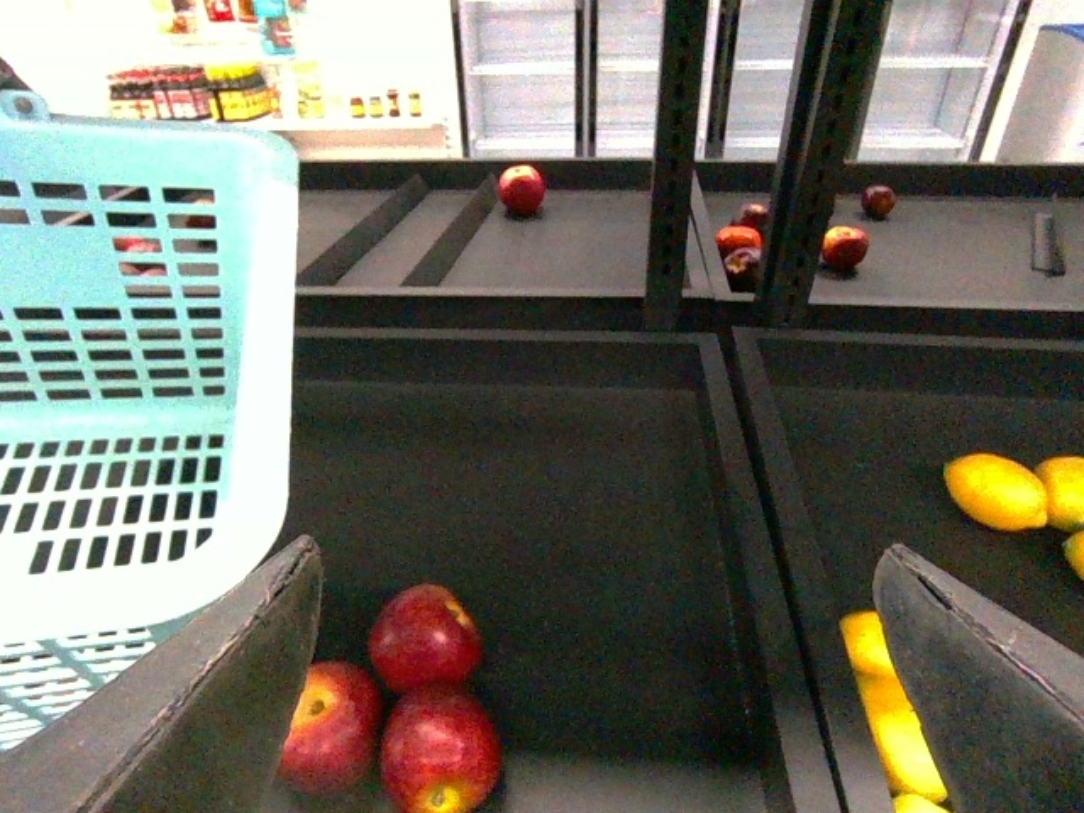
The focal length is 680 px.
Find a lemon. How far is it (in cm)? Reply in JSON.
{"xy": [1000, 492], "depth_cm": 64.1}
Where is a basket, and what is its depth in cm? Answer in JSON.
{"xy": [148, 236], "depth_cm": 35.4}
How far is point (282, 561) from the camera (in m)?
0.090
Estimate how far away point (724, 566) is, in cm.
62.7
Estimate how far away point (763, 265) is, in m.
0.877
